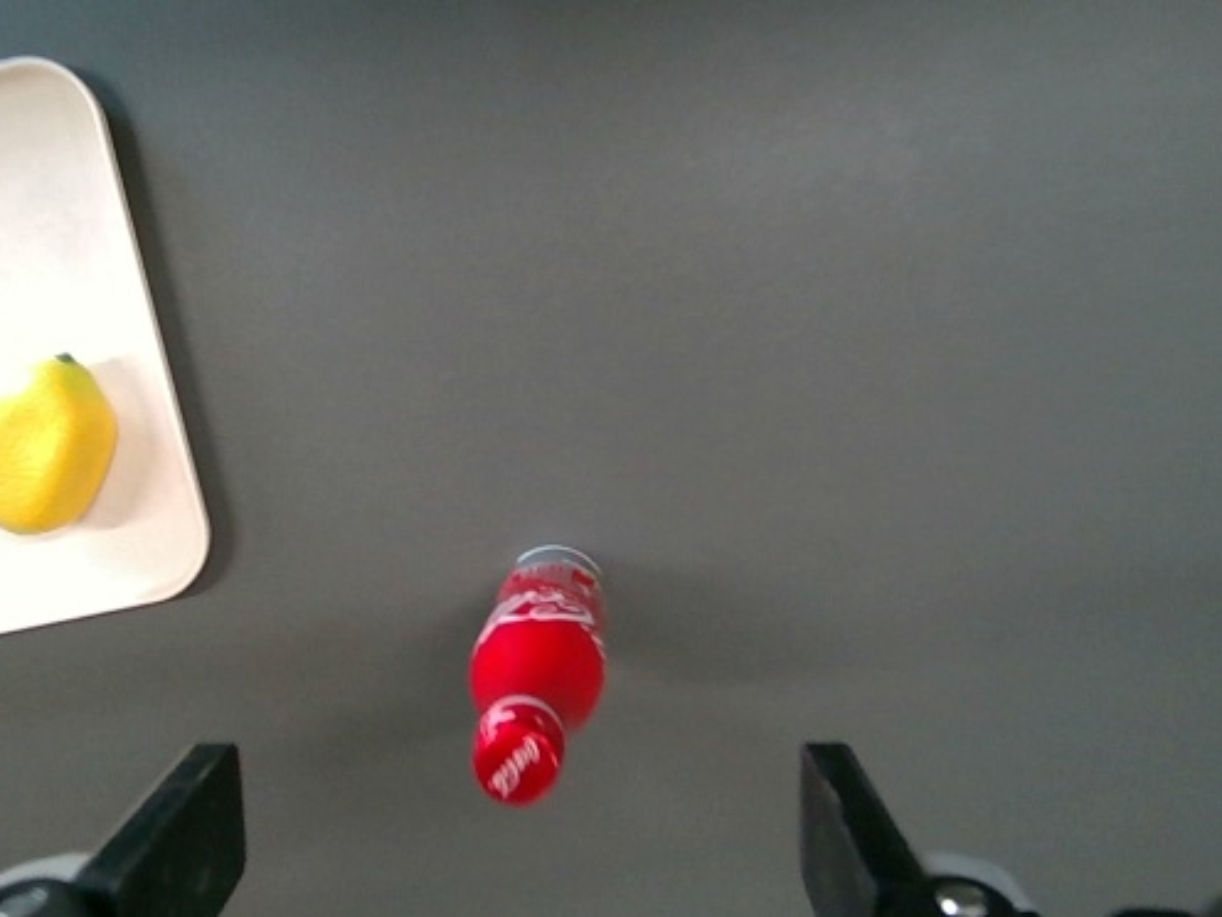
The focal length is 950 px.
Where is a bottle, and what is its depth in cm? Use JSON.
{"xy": [540, 644], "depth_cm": 34.3}
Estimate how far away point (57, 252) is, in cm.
45.9
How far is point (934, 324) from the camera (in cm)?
45.3
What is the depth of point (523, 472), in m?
0.466
